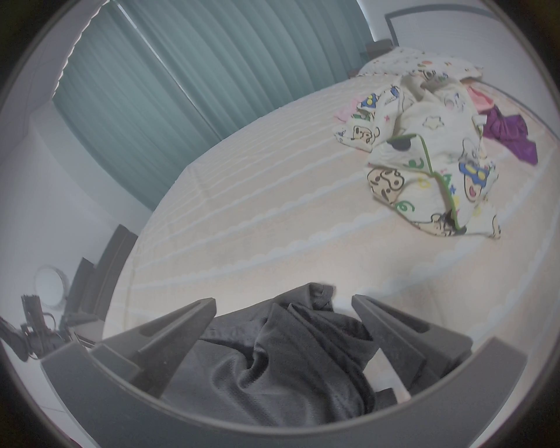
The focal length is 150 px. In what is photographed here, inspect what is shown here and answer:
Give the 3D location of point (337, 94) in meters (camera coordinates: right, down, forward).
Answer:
(0.270, -0.599, 0.541)

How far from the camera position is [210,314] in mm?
80

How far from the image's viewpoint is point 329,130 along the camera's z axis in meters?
0.331

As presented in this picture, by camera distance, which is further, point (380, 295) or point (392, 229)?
point (392, 229)

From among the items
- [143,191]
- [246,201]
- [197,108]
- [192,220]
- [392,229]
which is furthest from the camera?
[143,191]

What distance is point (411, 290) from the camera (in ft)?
0.326

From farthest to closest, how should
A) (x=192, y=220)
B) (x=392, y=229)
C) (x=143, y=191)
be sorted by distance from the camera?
(x=143, y=191) → (x=192, y=220) → (x=392, y=229)

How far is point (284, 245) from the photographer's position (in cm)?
19.4

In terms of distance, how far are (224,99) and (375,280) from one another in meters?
1.580

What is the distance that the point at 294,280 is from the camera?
15.9 cm

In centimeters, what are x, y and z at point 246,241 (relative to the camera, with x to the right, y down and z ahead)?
(-5.2, 2.6, 23.1)

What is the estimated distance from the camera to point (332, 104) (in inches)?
18.31

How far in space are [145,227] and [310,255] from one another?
0.983 m

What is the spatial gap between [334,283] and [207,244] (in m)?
0.239

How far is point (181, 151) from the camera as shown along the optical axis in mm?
1349

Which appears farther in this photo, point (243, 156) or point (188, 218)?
point (243, 156)

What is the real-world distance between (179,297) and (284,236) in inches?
8.70

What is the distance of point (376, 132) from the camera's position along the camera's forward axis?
151 millimetres

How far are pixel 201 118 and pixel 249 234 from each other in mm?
1509

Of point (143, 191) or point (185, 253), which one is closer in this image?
point (185, 253)

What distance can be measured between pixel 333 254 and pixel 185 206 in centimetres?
51.4

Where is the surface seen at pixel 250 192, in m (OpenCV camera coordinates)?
(-0.061, -0.067, 0.313)

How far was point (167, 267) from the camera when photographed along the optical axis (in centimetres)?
30.6
